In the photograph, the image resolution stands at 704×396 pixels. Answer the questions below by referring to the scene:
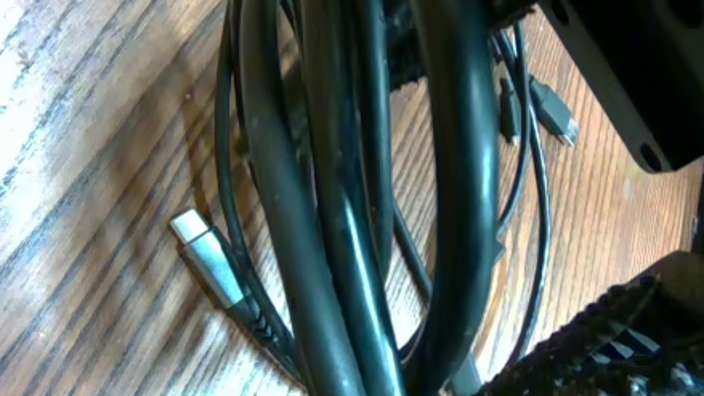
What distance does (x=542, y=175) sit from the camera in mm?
241

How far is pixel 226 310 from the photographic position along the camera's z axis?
0.492ft

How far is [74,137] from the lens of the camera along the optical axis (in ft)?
0.437

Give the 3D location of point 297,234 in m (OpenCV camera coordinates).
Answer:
(-0.006, 0.005, 0.064)

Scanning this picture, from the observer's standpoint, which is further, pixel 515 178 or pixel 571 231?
pixel 571 231

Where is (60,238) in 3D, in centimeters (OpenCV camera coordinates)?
(-6.8, 1.0, 12.9)

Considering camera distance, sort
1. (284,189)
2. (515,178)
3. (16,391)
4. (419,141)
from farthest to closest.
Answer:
1. (515,178)
2. (419,141)
3. (16,391)
4. (284,189)

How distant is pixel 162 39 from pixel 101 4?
1.6 cm

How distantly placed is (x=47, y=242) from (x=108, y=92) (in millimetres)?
40

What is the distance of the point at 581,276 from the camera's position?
0.266 m

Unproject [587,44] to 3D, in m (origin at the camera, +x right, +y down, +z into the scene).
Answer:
(0.050, -0.032, 0.106)

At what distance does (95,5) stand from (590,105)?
24.8 centimetres

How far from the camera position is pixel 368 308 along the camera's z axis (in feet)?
0.214

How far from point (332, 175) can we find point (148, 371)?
0.099 metres

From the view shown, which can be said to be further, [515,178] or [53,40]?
[515,178]

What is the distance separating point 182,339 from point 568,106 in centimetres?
22.4

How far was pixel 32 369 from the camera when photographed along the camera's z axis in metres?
0.124

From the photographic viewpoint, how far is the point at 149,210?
0.465 feet

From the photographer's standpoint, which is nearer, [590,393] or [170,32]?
[590,393]

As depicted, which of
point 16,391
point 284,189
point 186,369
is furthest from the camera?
point 186,369

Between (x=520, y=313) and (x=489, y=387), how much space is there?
0.469 ft

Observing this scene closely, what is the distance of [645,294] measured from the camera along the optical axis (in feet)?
0.338

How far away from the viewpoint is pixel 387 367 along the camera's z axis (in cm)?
6.5
